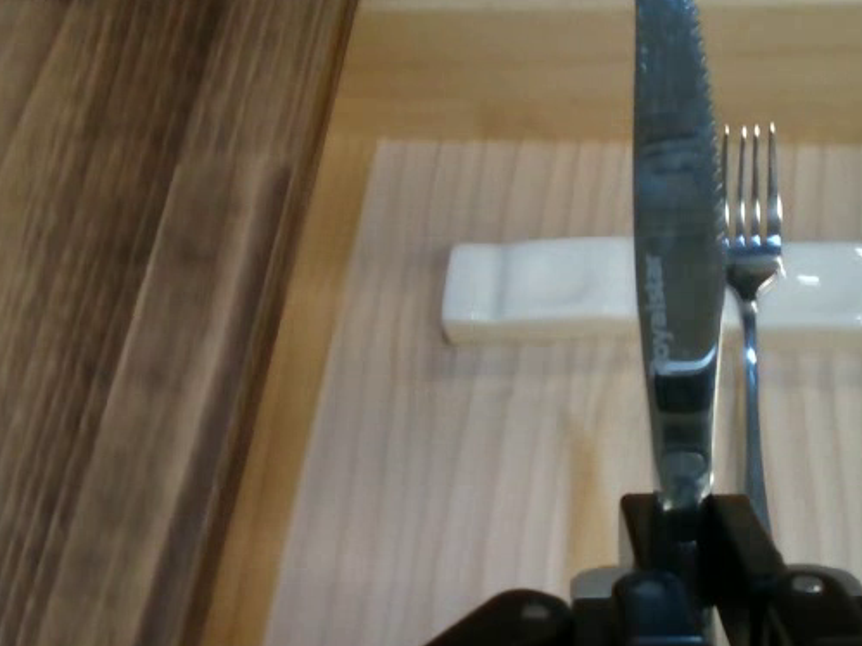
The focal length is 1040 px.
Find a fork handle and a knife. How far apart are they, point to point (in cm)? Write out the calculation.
Fork handle: pixel (748, 306), depth: about 42.2 cm
Knife: pixel (679, 183), depth: about 15.7 cm
Difference across the image: about 7.3 cm
Depth difference = 42.2 - 15.7 = 26.5 cm
Distance = sqrt(difference across the image^2 + depth difference^2) = sqrt(7.3^2 + 26.5^2) = 27.5 cm
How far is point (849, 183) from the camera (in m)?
0.455
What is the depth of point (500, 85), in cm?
46.5
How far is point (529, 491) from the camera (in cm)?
43.7
